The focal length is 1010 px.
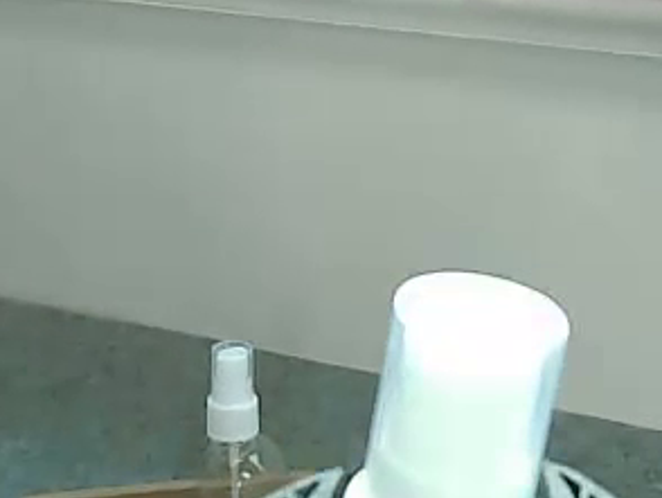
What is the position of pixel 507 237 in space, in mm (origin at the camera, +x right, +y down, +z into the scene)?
(93, -6, 531)

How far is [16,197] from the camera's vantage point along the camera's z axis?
2.280ft

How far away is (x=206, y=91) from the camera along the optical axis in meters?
0.569

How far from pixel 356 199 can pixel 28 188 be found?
0.775 feet

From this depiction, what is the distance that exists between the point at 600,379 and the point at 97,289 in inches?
13.96

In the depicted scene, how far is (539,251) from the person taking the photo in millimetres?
526

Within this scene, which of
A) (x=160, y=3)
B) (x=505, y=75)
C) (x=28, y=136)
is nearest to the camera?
(x=505, y=75)

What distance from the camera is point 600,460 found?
0.561 m

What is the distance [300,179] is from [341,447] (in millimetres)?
161

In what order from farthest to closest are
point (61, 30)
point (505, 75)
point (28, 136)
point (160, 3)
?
1. point (28, 136)
2. point (61, 30)
3. point (160, 3)
4. point (505, 75)

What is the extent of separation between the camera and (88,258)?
0.698 meters

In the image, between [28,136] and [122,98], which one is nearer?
[122,98]

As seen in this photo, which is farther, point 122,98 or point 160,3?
point 122,98

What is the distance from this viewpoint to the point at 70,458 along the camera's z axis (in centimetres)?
63.6

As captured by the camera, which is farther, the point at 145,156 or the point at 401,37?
the point at 145,156

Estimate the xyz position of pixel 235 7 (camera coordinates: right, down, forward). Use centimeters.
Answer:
(-4.4, -11.4, 50.1)

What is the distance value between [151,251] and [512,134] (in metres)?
0.270

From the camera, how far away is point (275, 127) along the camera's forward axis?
1.840 ft

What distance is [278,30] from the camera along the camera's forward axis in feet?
1.711

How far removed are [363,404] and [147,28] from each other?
25.1cm

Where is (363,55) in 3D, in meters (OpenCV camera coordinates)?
(0.016, -0.095, 0.507)

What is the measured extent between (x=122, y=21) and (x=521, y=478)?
0.495m

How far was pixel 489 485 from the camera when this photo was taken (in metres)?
0.111
